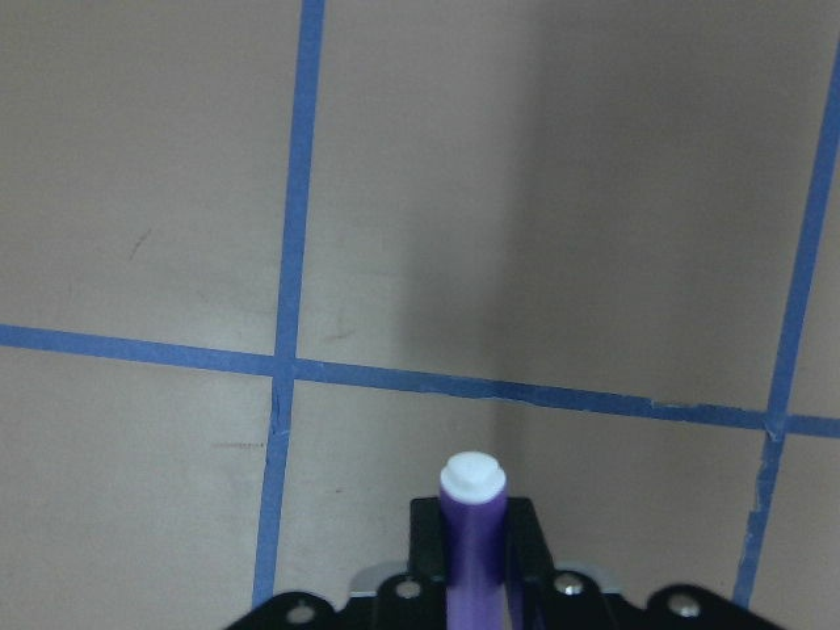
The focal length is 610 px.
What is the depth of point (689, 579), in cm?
30.6
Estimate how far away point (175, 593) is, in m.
0.30
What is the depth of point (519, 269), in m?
0.28
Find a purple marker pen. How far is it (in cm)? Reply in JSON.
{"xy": [474, 492], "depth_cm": 13.9}
